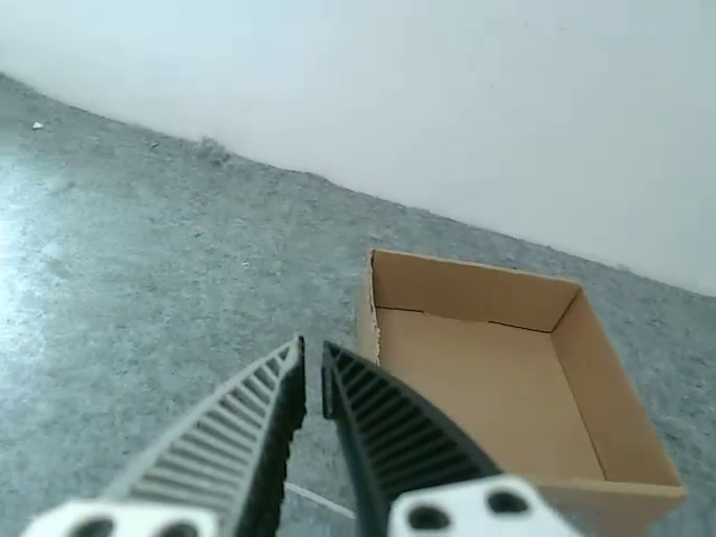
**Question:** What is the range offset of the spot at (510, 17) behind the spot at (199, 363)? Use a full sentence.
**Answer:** The front-to-back separation from the spot at (199, 363) back to the spot at (510, 17) is 12.6 cm.

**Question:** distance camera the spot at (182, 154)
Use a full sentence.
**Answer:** From where the picture was taken, the spot at (182, 154) is about 53.1 cm away.

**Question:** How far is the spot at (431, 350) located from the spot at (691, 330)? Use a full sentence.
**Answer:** The real-world distance between the spot at (431, 350) and the spot at (691, 330) is approximately 29.7 cm.

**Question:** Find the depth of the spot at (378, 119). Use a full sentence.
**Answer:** The spot at (378, 119) sits 55.7 cm from the camera.

